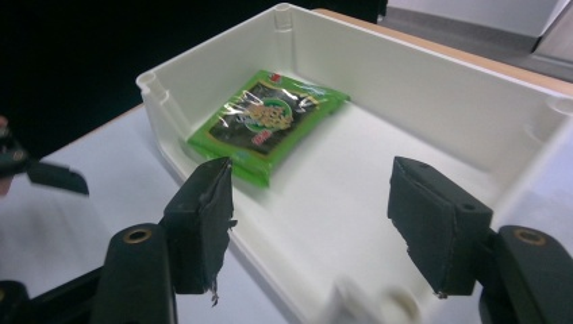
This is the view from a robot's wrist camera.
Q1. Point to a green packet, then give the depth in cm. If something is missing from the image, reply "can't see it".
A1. (x=268, y=124), 30 centimetres

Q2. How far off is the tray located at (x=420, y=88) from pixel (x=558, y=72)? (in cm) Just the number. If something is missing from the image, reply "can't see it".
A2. 141

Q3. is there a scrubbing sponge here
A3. No.

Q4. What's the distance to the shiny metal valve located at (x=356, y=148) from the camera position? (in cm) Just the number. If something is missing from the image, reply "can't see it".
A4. can't see it

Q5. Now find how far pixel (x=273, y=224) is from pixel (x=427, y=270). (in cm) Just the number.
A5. 18

